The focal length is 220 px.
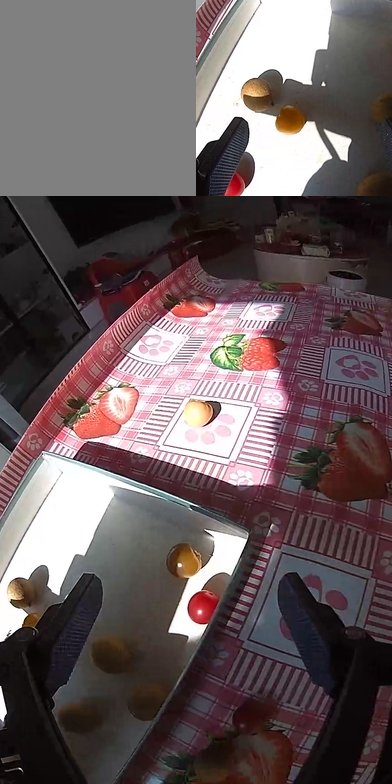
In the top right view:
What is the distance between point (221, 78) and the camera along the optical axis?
0.197 meters

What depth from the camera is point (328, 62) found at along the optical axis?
190 mm

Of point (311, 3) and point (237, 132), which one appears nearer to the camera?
point (237, 132)

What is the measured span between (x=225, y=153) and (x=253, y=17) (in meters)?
0.179

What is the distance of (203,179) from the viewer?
0.240 ft

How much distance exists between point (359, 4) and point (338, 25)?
3.1 cm

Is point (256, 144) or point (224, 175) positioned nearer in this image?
point (224, 175)

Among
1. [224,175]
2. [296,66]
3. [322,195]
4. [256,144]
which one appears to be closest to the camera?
[224,175]

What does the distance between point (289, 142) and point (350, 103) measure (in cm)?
5.7

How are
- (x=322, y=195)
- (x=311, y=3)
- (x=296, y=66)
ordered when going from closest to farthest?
1. (x=322, y=195)
2. (x=296, y=66)
3. (x=311, y=3)

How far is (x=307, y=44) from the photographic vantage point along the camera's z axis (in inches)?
7.89

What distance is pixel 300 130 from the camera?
161 millimetres

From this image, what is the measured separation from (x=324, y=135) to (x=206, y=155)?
0.322ft

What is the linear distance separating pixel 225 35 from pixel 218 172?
0.479ft

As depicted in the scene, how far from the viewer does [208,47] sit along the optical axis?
17.5cm

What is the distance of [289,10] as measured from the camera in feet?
0.734

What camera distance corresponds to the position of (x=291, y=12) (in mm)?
222

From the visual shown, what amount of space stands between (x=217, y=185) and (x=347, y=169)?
0.100m

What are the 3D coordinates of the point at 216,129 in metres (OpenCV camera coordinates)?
(-0.065, 0.028, 0.175)

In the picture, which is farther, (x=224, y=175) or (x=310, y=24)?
(x=310, y=24)

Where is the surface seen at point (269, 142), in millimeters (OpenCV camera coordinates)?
(-19, 35, 166)

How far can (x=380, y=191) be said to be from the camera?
0.398ft

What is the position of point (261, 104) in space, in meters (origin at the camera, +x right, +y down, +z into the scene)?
(-0.025, 0.005, 0.162)
